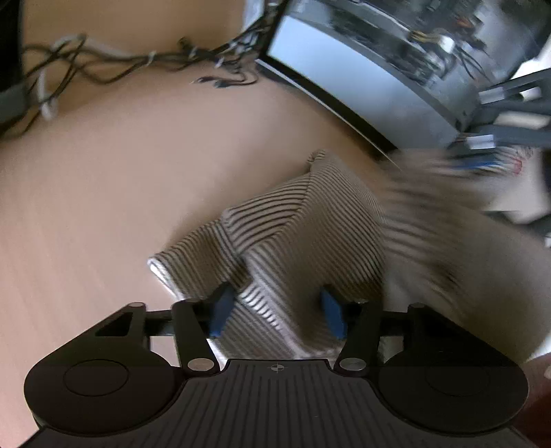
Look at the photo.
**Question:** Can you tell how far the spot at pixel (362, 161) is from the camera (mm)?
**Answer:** Maybe 327 mm.

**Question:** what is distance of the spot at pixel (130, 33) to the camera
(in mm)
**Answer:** 236 mm, roughly.

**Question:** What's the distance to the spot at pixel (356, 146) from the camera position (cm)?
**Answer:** 34.6 cm from the camera.

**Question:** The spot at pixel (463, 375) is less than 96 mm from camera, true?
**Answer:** yep

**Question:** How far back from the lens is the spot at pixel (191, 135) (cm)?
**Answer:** 22.9 cm.

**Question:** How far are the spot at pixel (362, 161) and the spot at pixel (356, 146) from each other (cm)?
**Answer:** Best guess: 3.4 cm.

